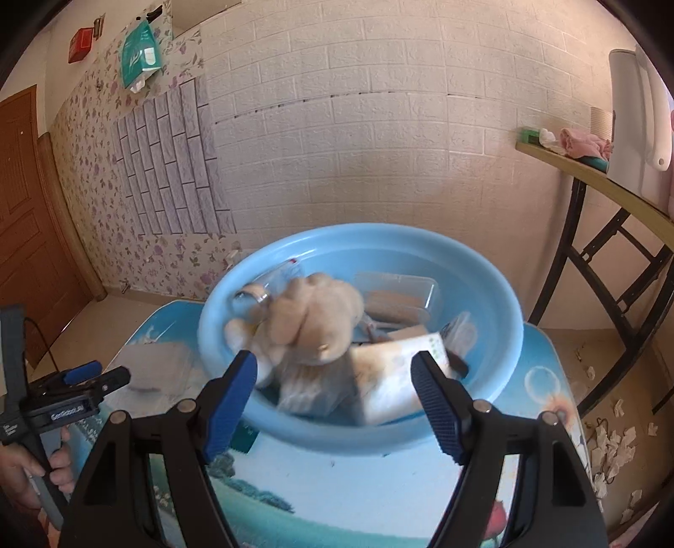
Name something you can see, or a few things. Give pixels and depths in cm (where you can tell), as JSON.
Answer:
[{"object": "clear container", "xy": [396, 291]}, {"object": "bottle", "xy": [263, 291]}, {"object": "blue basin", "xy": [496, 294], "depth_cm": 18.1}, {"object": "white packet", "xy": [404, 370], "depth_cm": 13.7}, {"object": "plush toy", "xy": [313, 329], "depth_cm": 13.5}]

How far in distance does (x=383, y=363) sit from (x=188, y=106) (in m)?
0.932

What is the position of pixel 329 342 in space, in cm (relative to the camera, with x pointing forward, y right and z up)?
(12.9, -0.3, -3.0)

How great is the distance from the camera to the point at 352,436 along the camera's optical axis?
10.1cm

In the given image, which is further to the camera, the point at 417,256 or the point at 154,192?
the point at 154,192

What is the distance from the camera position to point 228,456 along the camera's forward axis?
172mm

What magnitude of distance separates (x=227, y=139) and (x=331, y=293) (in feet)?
2.480

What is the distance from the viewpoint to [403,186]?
0.643 m

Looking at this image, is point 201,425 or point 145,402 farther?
point 145,402

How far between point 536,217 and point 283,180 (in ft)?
2.497

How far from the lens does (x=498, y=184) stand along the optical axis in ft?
1.832

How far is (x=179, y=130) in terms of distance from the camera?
2.159ft

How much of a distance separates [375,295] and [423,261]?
7.0cm

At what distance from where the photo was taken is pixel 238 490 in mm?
146

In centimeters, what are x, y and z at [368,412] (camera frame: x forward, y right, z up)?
(12.1, 1.8, -6.6)

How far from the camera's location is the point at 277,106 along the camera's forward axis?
57.7 centimetres

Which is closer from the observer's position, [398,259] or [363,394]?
[363,394]

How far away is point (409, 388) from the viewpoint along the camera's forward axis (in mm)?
132
